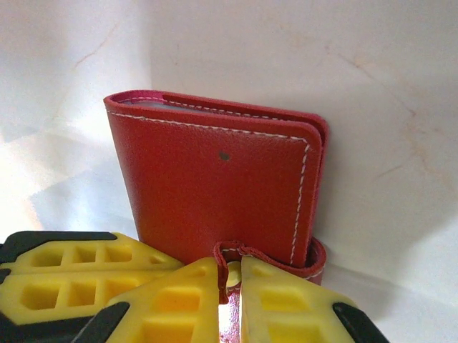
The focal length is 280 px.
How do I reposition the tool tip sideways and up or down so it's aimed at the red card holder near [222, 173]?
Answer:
Left: 0.3 cm / up: 3.6 cm.
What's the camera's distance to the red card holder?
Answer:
8.0 cm.
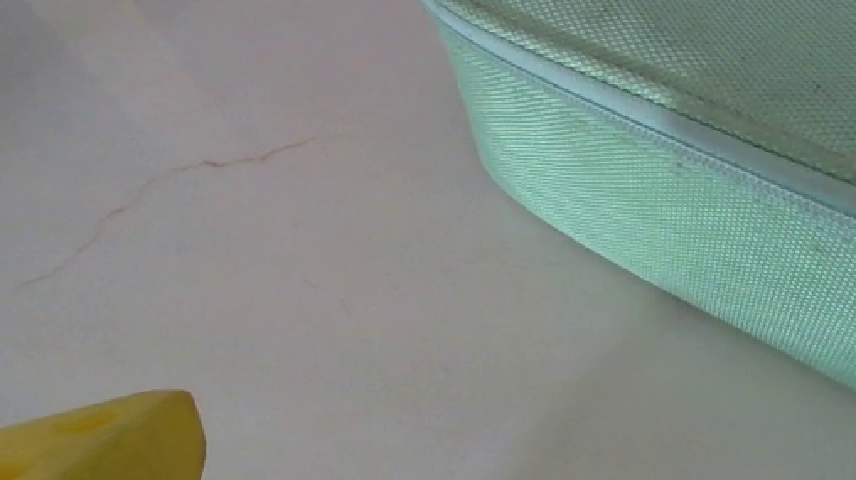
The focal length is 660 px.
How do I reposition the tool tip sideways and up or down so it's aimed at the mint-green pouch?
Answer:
Right: 5.1 cm / up: 3.9 cm.
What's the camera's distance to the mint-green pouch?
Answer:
15.3 cm.
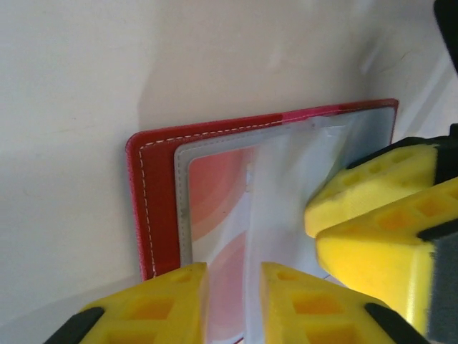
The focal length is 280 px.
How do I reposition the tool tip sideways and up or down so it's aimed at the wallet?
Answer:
Left: 0.4 cm / up: 2.2 cm.
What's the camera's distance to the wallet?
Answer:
10.1 cm.
